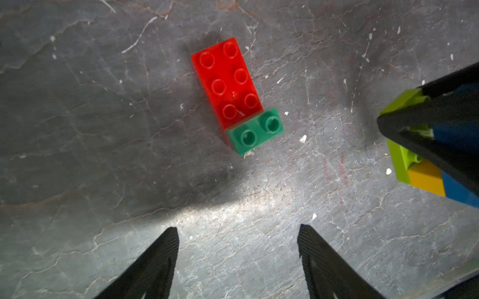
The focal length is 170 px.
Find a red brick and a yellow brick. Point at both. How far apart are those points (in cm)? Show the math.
Red brick: pixel (226, 80), depth ≈ 11.1 cm
Yellow brick: pixel (426, 180), depth ≈ 12.1 cm
Gap in the image plane ≈ 15.7 cm
Depth gap = 12.1 − 11.1 = 1.0 cm
Straight-line distance = √(gap in the image plane² + depth gap²) = √(15.7² + 1.0²) = 15.7 cm
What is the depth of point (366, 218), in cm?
17.8
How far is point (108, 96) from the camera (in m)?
0.111
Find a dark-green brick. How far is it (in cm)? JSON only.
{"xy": [255, 130], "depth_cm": 9.7}
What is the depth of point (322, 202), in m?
0.162
